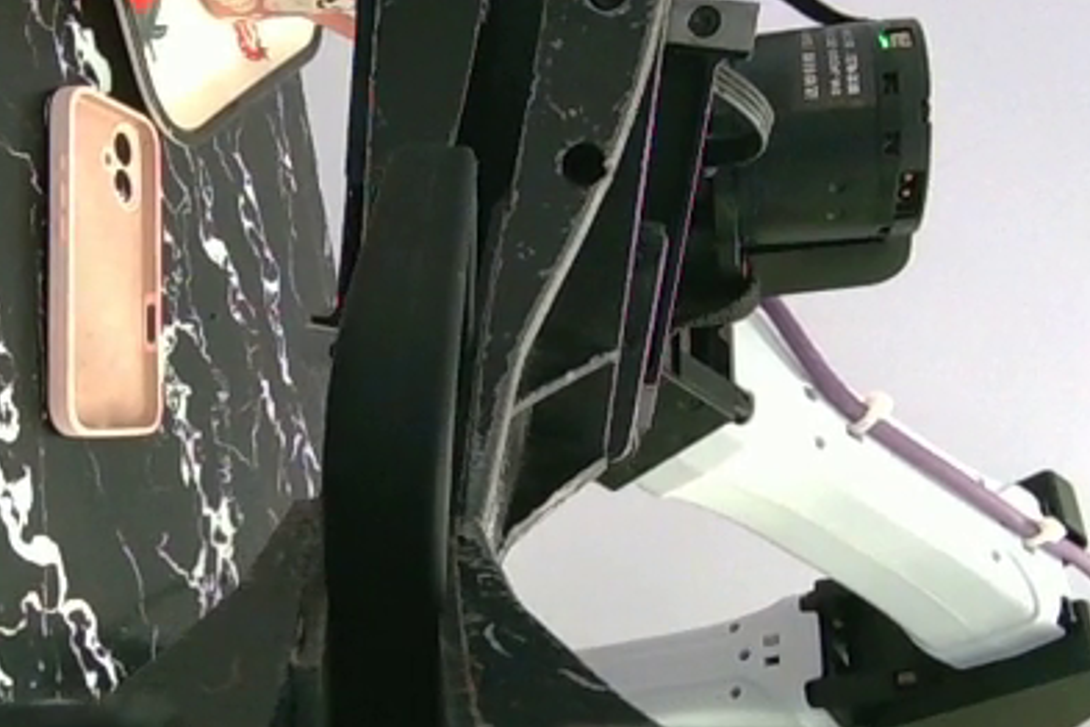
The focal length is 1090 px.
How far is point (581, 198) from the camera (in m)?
0.18
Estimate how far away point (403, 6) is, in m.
0.20
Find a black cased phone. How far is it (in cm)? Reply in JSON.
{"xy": [403, 353], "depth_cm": 10.5}
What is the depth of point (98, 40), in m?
0.50
